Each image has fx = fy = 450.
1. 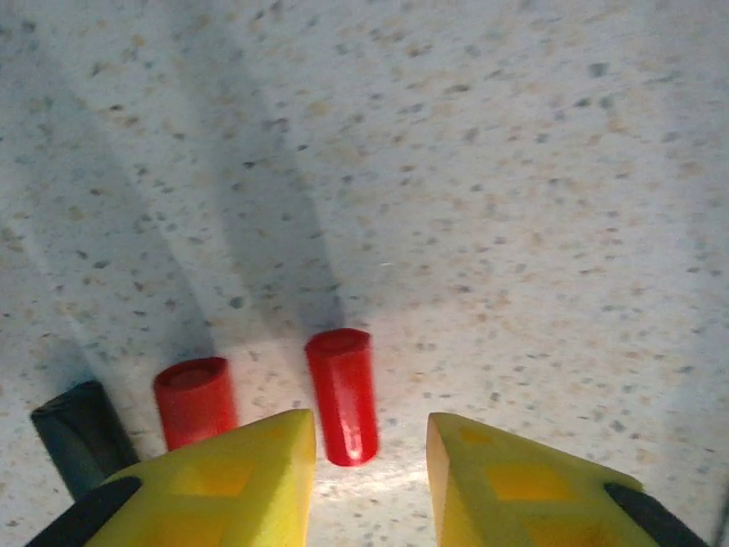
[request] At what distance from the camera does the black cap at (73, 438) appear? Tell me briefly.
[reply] About 9.7 cm.
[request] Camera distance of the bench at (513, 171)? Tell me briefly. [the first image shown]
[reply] Depth: 11.5 cm.
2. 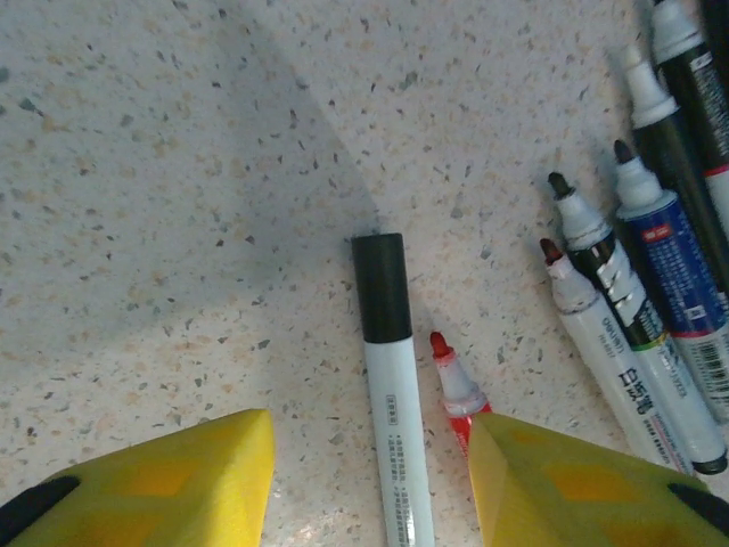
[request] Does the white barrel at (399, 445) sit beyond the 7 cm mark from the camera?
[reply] yes
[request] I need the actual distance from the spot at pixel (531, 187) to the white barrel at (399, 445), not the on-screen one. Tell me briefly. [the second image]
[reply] Around 9.5 cm.
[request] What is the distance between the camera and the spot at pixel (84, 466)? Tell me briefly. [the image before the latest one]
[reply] Roughly 9.8 cm.
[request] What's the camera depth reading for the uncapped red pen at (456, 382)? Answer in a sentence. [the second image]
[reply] That's 14.8 cm.
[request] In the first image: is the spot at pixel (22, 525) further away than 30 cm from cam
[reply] no
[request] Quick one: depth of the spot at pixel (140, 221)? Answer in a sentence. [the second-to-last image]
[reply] It's roughly 10.2 cm from the lens.
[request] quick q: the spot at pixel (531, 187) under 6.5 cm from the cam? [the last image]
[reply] no
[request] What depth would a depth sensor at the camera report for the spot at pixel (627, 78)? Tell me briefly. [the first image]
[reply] 11.6 cm.
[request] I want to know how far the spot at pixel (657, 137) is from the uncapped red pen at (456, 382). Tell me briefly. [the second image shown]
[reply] Somewhere around 10.9 cm.
